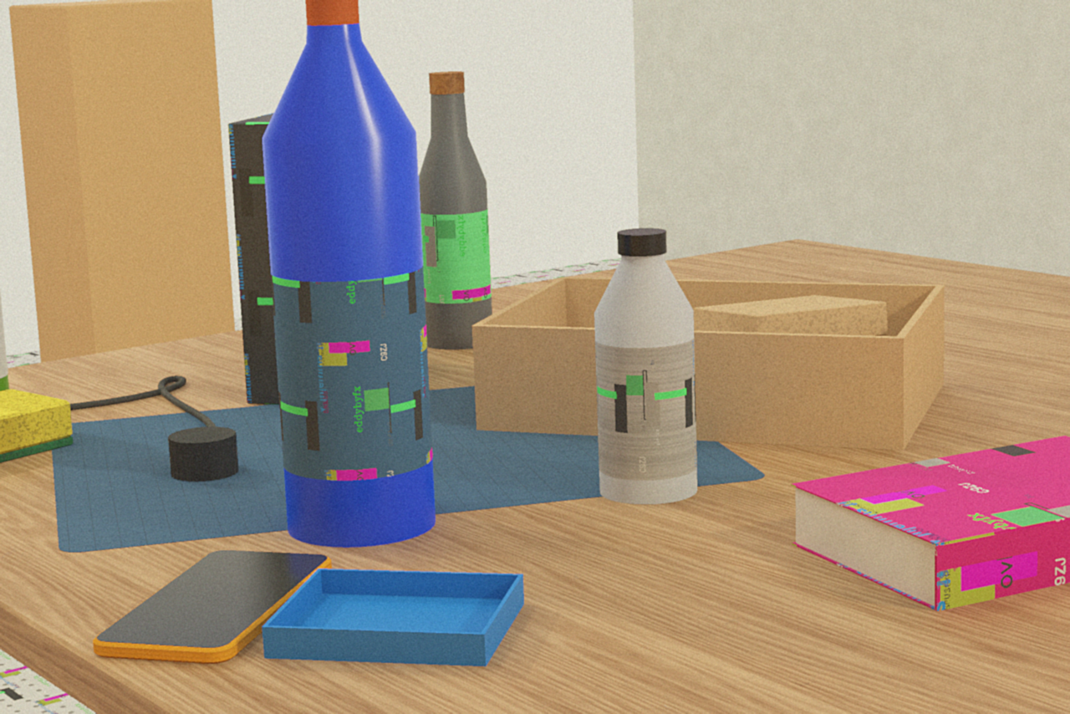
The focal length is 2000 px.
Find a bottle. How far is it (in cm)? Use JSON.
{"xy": [348, 295], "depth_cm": 111.7}
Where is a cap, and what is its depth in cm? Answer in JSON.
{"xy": [203, 454], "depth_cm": 129.7}
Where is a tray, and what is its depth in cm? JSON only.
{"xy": [395, 617], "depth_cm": 101.7}
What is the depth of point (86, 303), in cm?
394.5
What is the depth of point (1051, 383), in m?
1.487
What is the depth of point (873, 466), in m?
1.278
